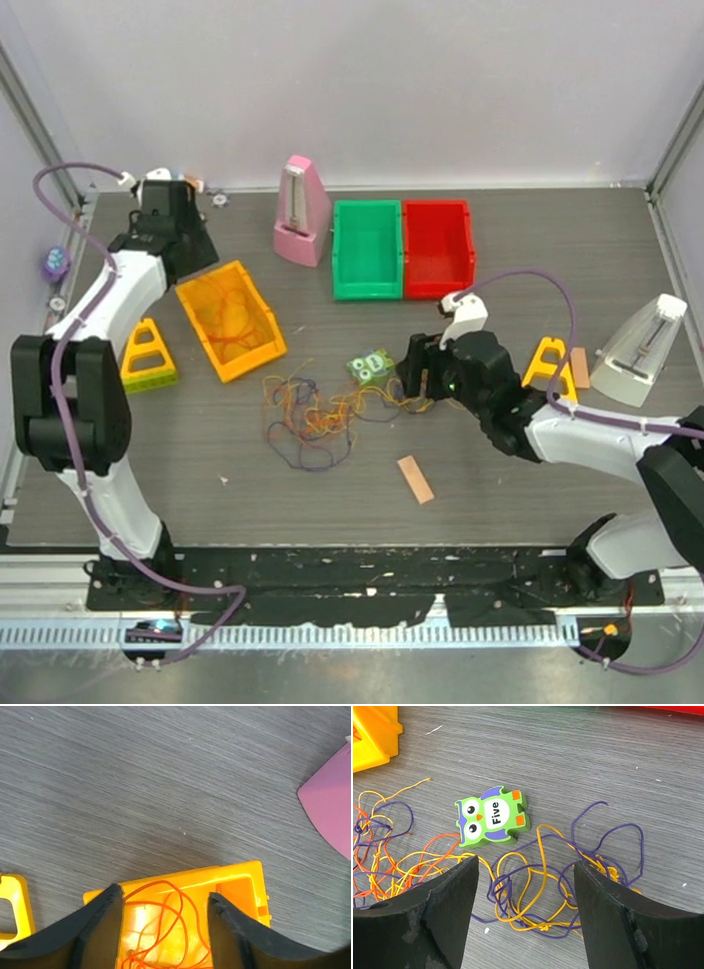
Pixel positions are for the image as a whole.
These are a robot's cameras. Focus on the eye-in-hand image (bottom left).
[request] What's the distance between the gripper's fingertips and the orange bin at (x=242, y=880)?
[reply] 2.9 in
